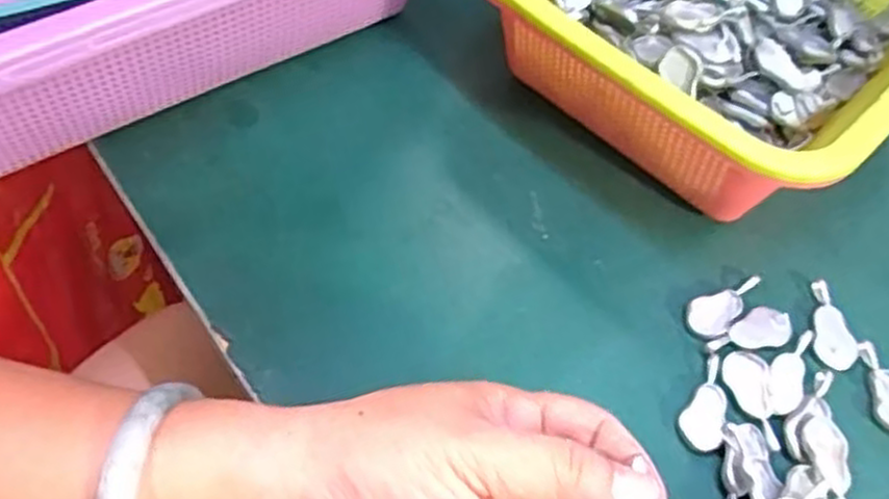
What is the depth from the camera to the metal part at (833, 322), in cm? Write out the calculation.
Edge pixels: (811, 285), (853, 365)
Physical size across the view: about 3.9 cm
Size in the image = sqrt((853 - 811)^2 + (365 - 285)^2) = 90 px
Focal length: about 790 px
Depth = focal length * physical size / size in the image = 790 * 3.9 / 90 = 34.2 cm
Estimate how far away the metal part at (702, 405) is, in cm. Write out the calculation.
Edge pixels: (712, 354), (701, 452)
Physical size across the view: about 4.0 cm
Size in the image = sqrt((712 - 701)^2 + (452 - 354)^2) = 99 px
Depth = focal length * physical size / size in the image = 790 * 4.0 / 99 = 31.9 cm
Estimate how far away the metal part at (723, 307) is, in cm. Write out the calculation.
Edge pixels: (685, 310), (760, 281)
Physical size across the view: about 3.5 cm
Size in the image = sqrt((760 - 685)^2 + (310 - 281)^2) = 80 px
Depth = focal length * physical size / size in the image = 790 * 3.5 / 80 = 34.6 cm
